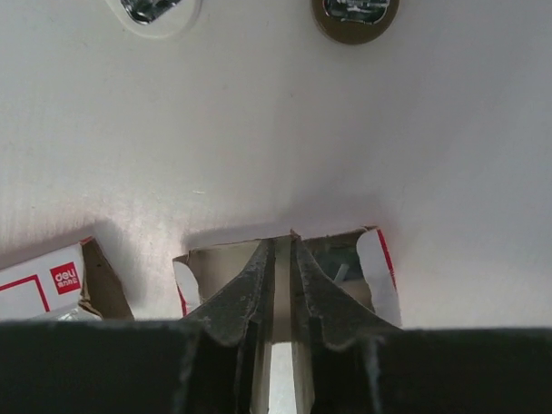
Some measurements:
Looking at this photo, what's the depth of point (481, 353)?
Options: 0.2 in | 1.3 in | 0.4 in | 0.7 in

1.3 in

Estimate, in the real 3D scene, the distance from the small open tray at (378, 271) to the staples at (341, 273).

0.5 in.

Say the depth of the staples at (341, 273).
Options: 12.9 in | 2.7 in | 5.9 in | 27.9 in

5.9 in

Tell me the distance from the viewpoint to point (144, 258).
Options: 6.1 in | 15.8 in | 9.8 in

6.1 in

I want to know how far the small open tray at (378, 271) is from the camera.
Options: 5.9 in | 4.0 in

5.9 in

I need to know which of point (73, 355) and point (335, 270) is farther from the camera.
Options: point (73, 355) | point (335, 270)

point (335, 270)

Estimate how far from the lens point (99, 25) is.
Options: 5.0 in | 13.7 in | 22.7 in | 8.3 in

5.0 in

